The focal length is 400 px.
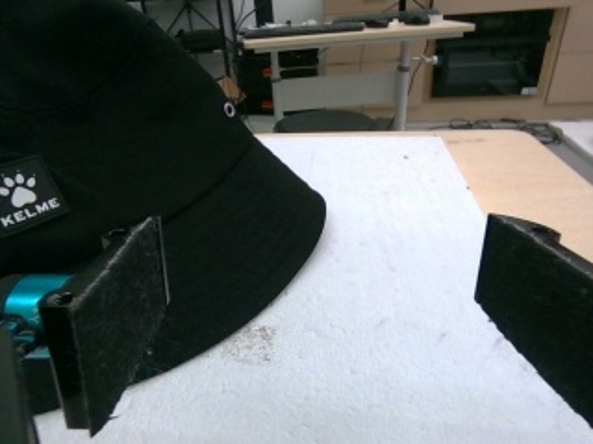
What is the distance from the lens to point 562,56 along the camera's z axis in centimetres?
237.3

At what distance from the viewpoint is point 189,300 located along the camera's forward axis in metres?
0.190

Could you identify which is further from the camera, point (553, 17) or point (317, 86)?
point (553, 17)

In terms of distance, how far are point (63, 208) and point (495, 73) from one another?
110.96 inches

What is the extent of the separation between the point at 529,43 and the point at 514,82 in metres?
0.221

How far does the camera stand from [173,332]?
7.08 inches

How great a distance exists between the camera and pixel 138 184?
20.8 cm

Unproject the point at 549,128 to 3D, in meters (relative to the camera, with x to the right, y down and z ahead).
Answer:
(1.464, -0.543, 2.386)

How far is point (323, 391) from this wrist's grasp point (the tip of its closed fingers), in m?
0.078

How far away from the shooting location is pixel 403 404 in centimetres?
15.5

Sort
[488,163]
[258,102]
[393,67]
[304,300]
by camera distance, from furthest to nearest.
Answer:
[258,102] → [393,67] → [488,163] → [304,300]

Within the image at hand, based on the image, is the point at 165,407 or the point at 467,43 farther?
the point at 467,43

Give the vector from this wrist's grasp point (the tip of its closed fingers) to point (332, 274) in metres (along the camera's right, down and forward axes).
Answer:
(0.016, 0.021, 0.114)

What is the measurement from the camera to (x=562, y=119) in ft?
8.323

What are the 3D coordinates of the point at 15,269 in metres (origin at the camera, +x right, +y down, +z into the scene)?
(-0.128, 0.022, 0.176)

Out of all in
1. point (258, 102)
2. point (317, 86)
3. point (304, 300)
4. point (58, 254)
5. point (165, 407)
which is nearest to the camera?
point (165, 407)

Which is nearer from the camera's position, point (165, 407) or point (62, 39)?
point (165, 407)

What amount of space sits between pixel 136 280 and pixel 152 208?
0.130 metres

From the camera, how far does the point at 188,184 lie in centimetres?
21.7

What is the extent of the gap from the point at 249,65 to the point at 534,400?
2833mm

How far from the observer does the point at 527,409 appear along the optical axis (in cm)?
15.2

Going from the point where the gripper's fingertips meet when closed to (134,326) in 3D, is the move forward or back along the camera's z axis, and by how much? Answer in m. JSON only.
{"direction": "back", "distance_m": 0.030}

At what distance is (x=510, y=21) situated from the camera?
2.357 m

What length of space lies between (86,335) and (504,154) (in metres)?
0.432

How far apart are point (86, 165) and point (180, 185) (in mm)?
48

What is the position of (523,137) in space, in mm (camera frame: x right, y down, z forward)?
(248, -92, 450)

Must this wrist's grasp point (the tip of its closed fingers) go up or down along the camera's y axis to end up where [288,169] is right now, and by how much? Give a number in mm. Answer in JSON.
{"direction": "up", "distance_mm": 42}
